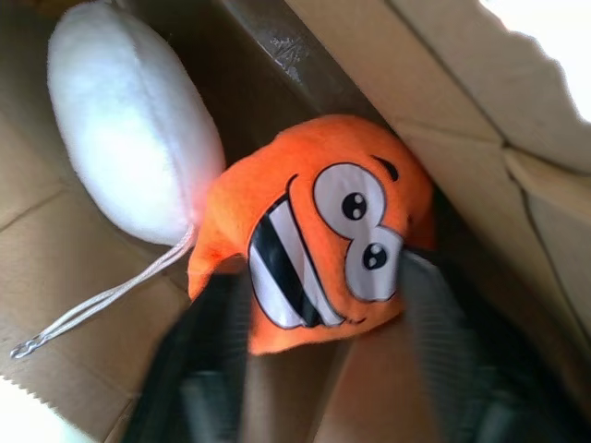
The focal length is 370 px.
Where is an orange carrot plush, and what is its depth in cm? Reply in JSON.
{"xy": [318, 249], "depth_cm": 9.3}
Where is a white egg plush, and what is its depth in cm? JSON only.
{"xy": [129, 166], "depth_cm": 11.3}
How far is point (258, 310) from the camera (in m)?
0.10
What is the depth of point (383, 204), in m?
0.10
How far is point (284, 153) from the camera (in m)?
0.10
